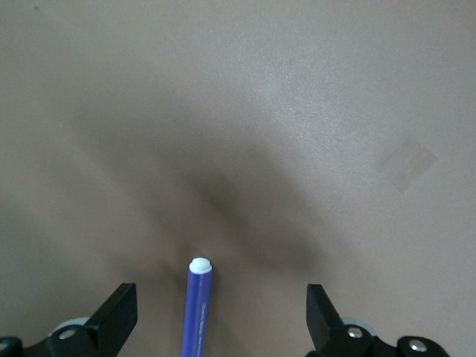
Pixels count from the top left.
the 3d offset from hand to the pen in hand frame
left 1.8 centimeters, down 2.5 centimeters, forward 2.5 centimeters
